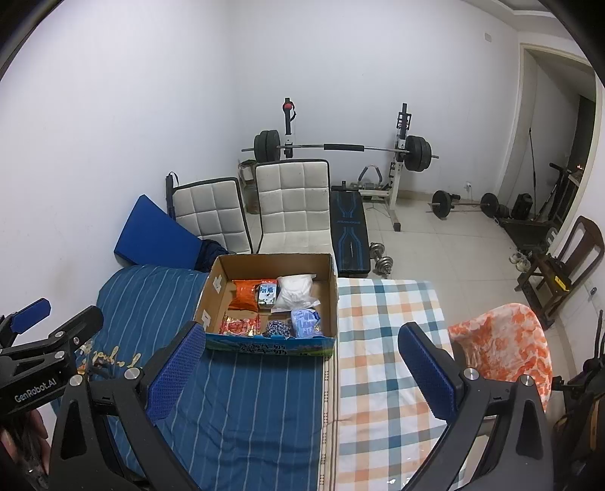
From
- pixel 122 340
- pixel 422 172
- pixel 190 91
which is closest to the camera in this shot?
pixel 122 340

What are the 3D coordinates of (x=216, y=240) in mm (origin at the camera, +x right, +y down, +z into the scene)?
(-454, -81, 1197)

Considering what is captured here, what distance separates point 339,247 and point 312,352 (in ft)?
3.913

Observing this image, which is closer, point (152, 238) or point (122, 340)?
point (122, 340)

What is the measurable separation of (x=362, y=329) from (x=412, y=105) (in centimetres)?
206.1

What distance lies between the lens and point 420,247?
178.7 cm

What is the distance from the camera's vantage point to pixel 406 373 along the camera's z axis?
1.524 ft

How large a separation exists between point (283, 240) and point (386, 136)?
147.1 cm

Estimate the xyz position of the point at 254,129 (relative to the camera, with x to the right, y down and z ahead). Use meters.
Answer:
(-0.427, -1.161, 1.882)

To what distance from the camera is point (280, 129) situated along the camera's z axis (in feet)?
6.158

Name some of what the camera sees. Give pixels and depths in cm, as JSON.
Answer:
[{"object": "checked sheet", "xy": [381, 378], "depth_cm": 46.7}]

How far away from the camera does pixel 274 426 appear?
403 millimetres

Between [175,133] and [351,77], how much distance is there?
4.913ft

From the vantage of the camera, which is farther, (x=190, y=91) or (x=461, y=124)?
(x=461, y=124)

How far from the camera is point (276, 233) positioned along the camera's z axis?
4.376ft

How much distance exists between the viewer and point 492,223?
204.2 centimetres

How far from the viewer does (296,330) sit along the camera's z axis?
533 millimetres

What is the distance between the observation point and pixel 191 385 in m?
0.465
